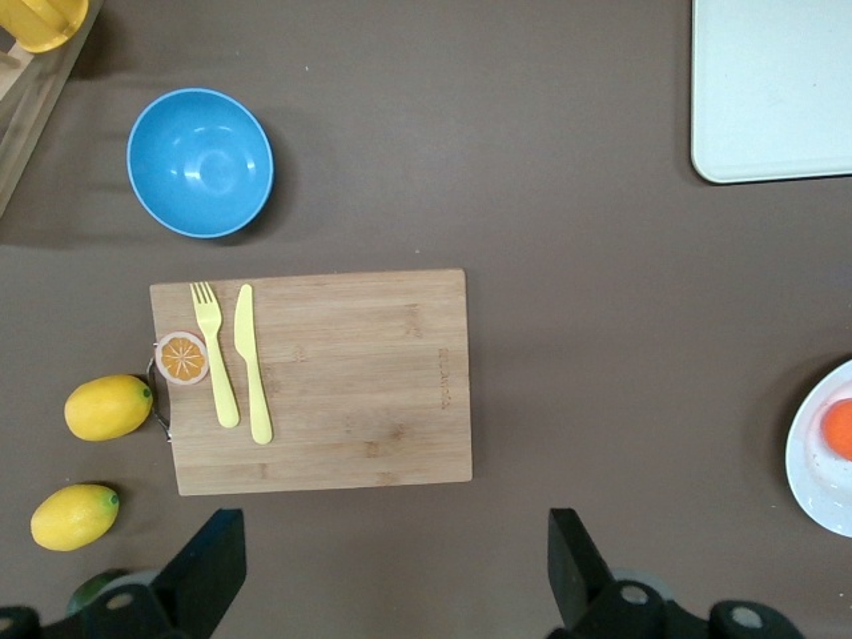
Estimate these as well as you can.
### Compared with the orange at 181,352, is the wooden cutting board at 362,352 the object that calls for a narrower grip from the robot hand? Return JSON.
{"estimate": "no"}

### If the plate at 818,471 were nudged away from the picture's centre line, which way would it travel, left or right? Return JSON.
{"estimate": "right"}

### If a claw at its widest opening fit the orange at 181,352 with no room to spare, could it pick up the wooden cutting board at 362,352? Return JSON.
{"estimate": "no"}

